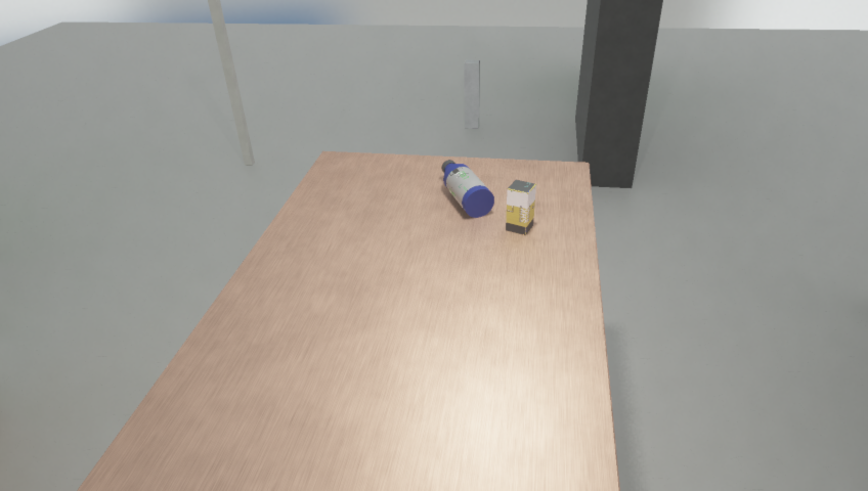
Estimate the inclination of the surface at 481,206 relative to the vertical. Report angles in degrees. 0
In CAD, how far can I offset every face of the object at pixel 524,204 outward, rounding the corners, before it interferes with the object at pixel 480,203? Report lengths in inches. 1.6
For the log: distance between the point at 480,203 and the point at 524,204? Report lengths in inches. 3.9
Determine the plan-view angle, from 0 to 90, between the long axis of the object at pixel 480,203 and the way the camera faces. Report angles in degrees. 18
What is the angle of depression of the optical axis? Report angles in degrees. 34
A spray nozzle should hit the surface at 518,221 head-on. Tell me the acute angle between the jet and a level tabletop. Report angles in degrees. 0
